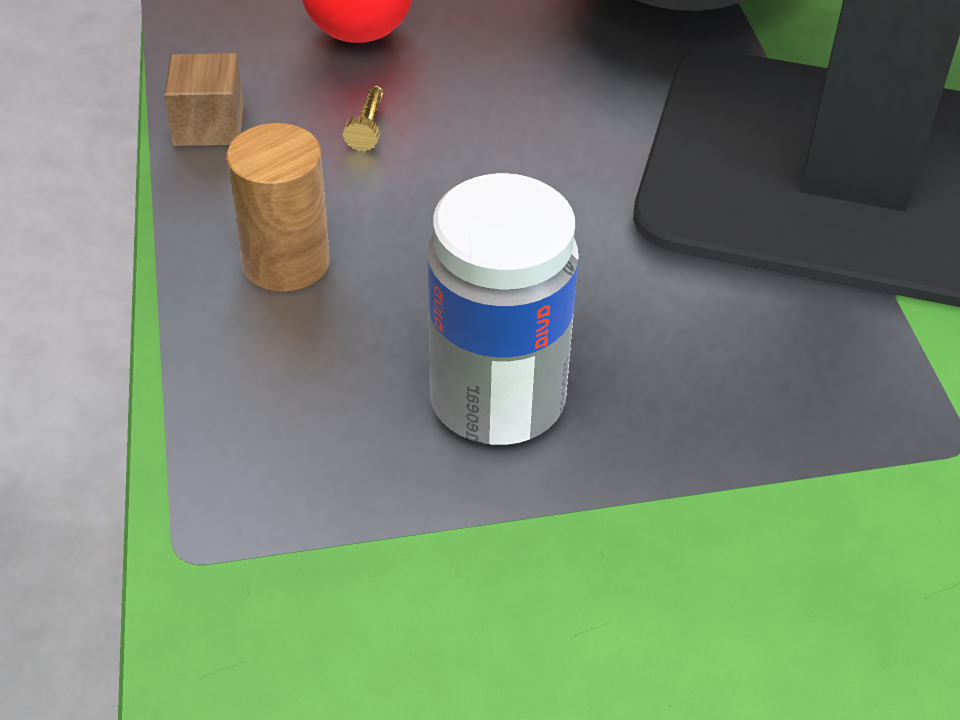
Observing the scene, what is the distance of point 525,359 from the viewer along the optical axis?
0.619 meters

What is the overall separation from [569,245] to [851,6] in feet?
0.667

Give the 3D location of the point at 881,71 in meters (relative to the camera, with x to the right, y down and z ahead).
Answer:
(0.193, -0.139, 0.706)

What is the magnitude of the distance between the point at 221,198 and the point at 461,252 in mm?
235

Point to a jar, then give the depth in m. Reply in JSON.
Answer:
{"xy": [501, 307], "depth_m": 0.593}

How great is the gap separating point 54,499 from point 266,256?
112.6cm

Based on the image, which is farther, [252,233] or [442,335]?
[252,233]

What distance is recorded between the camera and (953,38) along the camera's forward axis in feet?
2.243

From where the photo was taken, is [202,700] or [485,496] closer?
[202,700]

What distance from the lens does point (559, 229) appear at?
0.595 metres

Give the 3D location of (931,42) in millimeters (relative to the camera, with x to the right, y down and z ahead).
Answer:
(212, -149, 688)

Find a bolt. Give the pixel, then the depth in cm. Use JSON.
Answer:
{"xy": [364, 124], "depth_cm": 79.1}

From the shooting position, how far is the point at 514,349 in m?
0.612

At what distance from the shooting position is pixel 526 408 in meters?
0.643

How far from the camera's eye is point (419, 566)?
621 mm

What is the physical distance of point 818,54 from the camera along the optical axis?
872 mm

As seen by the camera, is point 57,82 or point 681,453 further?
point 57,82

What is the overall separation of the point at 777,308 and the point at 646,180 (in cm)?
10.4

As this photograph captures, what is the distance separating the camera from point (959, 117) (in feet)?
2.678
